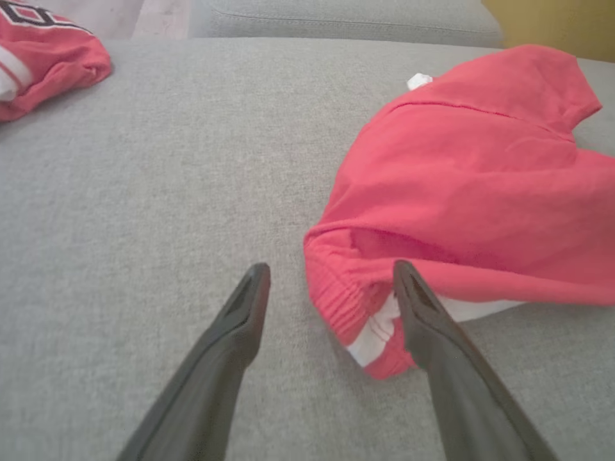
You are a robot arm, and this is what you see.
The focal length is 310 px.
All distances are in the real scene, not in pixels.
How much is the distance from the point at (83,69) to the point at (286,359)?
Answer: around 0.258 metres
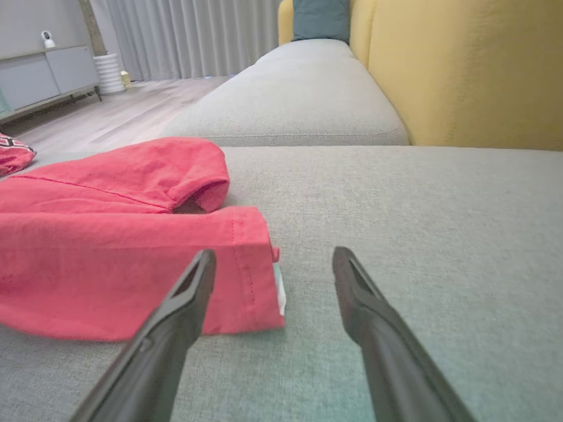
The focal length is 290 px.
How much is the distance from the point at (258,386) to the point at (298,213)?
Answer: around 0.144 metres
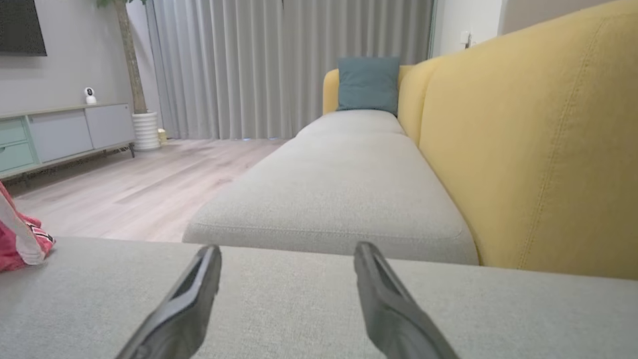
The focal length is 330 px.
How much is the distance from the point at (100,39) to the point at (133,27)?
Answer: around 0.487 metres
